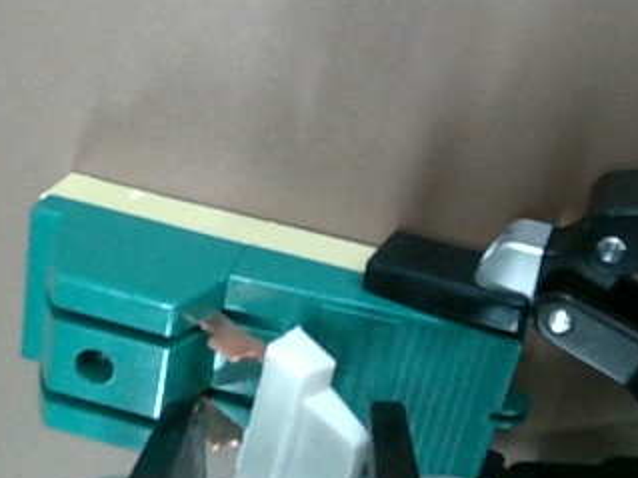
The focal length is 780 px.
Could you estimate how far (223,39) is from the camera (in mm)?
183

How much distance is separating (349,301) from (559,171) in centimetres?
5.9

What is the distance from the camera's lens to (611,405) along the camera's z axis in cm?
20.3

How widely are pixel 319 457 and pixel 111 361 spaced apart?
0.05m

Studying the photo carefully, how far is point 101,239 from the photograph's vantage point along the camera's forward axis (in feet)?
0.57

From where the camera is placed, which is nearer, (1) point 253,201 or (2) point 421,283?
(2) point 421,283

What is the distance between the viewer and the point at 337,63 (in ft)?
0.59

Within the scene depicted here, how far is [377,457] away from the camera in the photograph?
0.14 m

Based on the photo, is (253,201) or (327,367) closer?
(327,367)

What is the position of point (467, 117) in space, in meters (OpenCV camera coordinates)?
(0.035, -0.029, 0.180)

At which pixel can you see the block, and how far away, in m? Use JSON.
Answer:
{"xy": [127, 291], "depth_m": 0.162}

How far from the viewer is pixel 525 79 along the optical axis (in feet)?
0.57

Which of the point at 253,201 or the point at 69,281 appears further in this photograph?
the point at 253,201

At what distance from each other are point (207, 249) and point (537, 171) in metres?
0.08

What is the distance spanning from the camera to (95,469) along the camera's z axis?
0.24 meters

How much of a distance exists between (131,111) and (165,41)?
2.0cm

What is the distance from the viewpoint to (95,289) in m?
0.16

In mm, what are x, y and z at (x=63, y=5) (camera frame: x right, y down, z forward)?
(-63, -57, 186)
